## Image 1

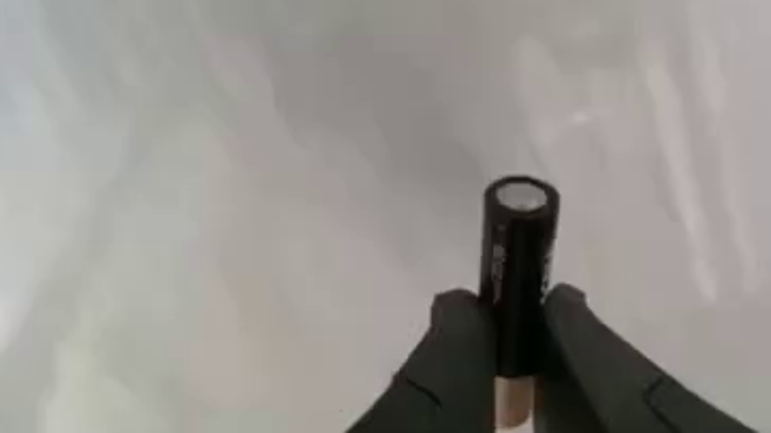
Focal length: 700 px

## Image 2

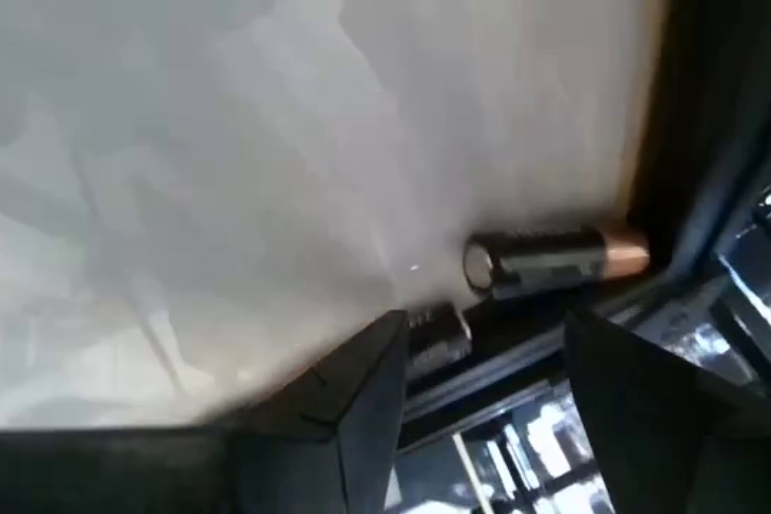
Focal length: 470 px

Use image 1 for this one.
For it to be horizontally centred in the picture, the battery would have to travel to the left.
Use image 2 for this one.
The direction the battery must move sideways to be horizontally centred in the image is left.
